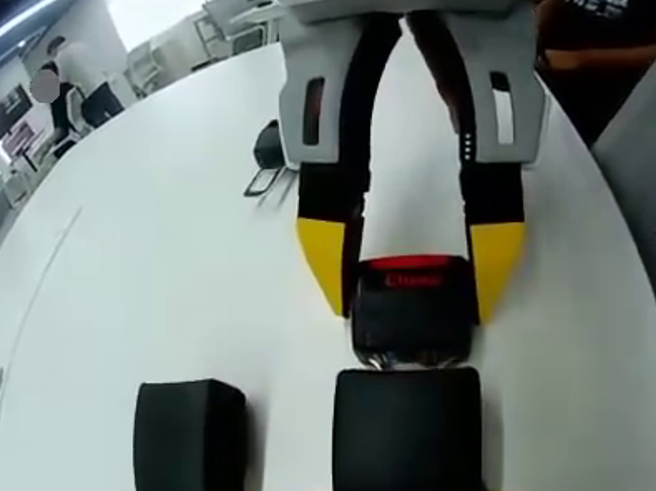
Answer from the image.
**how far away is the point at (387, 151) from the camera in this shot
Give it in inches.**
9.4 in

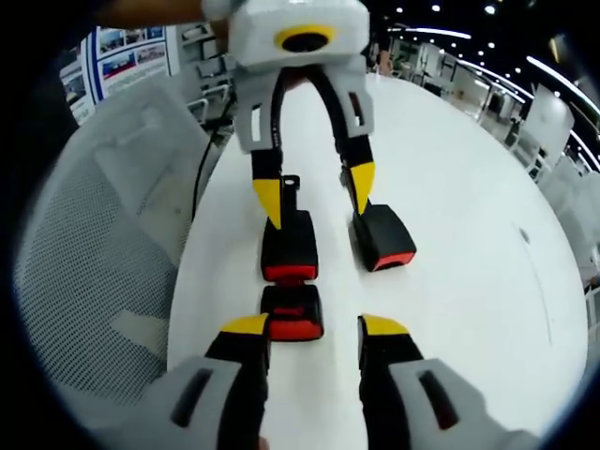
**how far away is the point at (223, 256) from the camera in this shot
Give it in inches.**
7.9 in

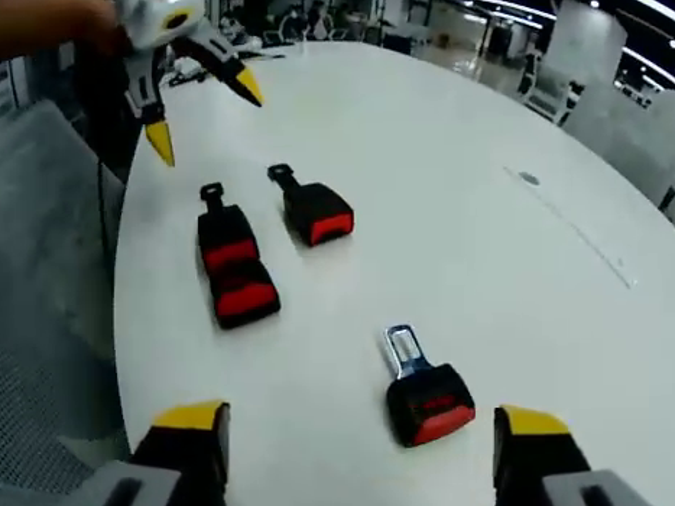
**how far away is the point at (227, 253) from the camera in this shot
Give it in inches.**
9.6 in

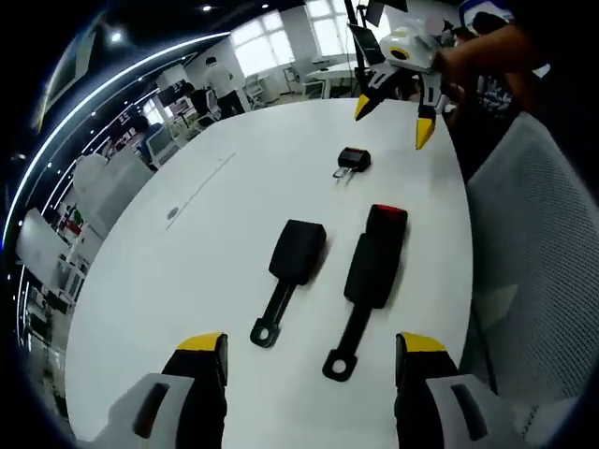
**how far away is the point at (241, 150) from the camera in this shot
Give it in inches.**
19.6 in

